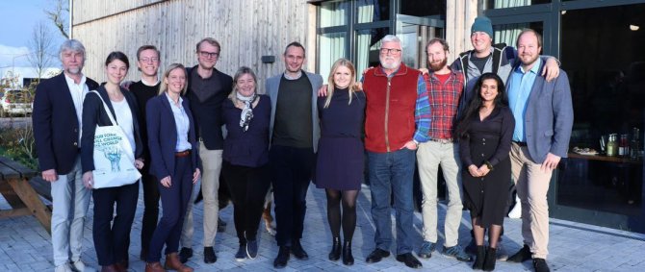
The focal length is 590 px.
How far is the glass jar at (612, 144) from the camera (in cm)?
648.0
